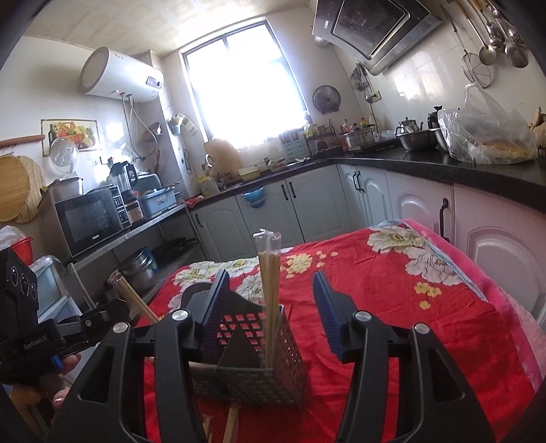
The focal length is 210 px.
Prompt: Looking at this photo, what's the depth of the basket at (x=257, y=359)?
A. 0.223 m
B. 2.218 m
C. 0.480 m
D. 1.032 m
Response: A

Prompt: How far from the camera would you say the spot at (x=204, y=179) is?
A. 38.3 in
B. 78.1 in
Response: B

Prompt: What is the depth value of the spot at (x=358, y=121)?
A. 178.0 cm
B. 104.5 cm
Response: A

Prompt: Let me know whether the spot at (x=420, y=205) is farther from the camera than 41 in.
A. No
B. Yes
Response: A

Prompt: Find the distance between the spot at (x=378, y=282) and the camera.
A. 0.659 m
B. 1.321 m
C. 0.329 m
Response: C

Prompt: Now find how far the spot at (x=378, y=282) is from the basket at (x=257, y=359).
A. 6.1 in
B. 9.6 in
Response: B

